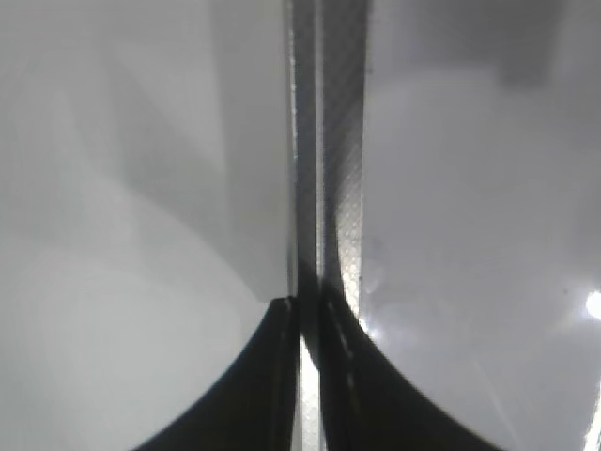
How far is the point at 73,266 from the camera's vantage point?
4.82 inches

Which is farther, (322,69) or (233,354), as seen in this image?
(233,354)

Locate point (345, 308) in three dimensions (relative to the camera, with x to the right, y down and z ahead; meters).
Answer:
(0.010, 0.023, 0.109)

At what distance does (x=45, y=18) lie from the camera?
0.324ft

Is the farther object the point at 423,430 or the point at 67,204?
the point at 67,204

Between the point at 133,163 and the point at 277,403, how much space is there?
0.069 m

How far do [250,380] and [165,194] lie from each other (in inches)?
2.21

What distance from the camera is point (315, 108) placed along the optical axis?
0.109 meters

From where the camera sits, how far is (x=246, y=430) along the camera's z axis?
0.065 meters

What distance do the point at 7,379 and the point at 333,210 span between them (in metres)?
0.105

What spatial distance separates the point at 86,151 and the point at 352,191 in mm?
65

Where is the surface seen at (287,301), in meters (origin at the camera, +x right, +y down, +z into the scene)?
(-0.003, 0.022, 0.114)

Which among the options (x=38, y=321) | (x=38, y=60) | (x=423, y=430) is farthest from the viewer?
(x=38, y=321)

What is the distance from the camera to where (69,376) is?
13.6 centimetres

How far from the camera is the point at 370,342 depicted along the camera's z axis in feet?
0.306

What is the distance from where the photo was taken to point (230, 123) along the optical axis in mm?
112

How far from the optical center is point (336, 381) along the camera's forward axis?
8.3cm
